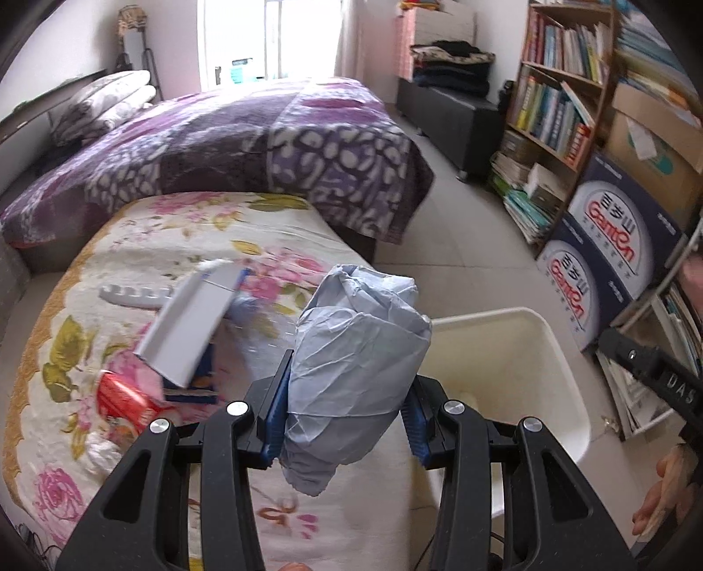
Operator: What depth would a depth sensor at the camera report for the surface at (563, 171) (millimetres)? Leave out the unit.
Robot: 717
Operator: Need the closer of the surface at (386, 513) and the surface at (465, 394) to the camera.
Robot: surface at (386, 513)
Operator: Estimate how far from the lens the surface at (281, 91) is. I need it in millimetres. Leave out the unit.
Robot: 863
